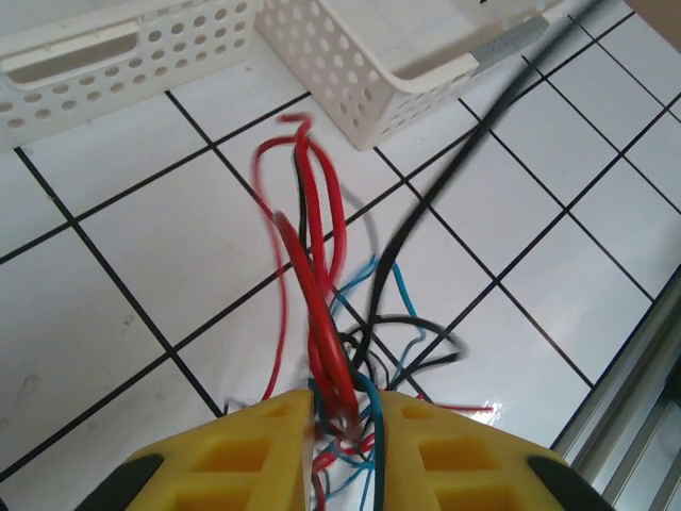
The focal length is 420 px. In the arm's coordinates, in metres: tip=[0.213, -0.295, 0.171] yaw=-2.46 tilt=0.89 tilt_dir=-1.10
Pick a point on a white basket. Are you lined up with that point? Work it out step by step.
White basket: pixel (79, 61)
Going straight down, the gripper lands at: (344, 411)
Offset right in the image ≈ -0.122 m
Offset up in the image ≈ 0.181 m
Image right, in the arm's axes = (cos(yaw), sin(yaw)) = (cos(-2.46), sin(-2.46)) = (-0.777, -0.630)
Image up, in the arm's axes = (-sin(yaw), cos(yaw)) = (0.630, -0.777)
Move = offset right × image right + offset up × image up = -0.122 × (-0.777, -0.630) + 0.181 × (0.630, -0.777) = (0.209, -0.064) m
Goal = tip + move = (0.213, -0.295) + (0.209, -0.064) = (0.422, -0.359) m
Length of the move = √(0.209² + (-0.064)²) = 0.219 m
Lined up (within 0.02 m)? 0.219 ≥ 0.02, so no
